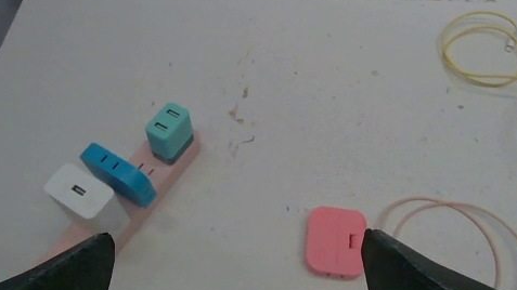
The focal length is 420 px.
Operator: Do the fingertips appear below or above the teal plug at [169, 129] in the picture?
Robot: below
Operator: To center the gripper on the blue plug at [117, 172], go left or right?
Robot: left
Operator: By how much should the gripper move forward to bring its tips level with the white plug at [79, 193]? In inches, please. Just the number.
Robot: 5.1
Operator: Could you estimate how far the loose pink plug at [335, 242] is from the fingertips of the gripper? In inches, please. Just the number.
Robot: 10.1
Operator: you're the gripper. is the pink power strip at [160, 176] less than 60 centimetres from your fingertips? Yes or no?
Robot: yes
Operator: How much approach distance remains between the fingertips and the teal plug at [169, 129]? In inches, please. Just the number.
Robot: 7.9
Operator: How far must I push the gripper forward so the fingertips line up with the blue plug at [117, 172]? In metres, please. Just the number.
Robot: 0.147
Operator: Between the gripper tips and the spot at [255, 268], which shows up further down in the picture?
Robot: the spot at [255, 268]
